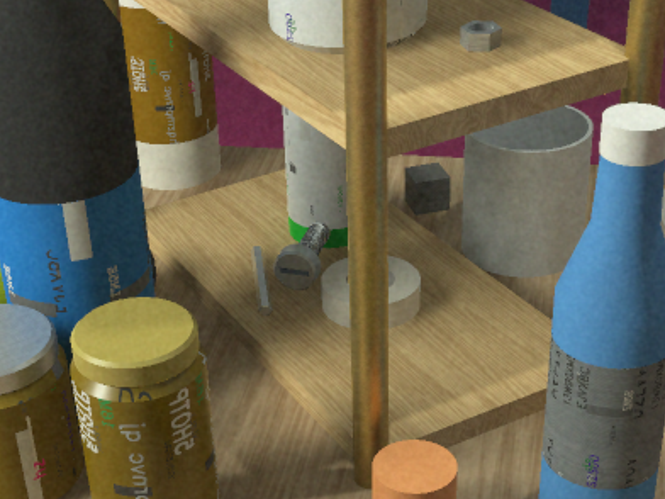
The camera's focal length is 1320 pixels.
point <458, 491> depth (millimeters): 734
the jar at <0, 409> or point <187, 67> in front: jar at <0, 409>
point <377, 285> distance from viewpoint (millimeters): 671
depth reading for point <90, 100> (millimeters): 694
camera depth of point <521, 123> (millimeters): 963
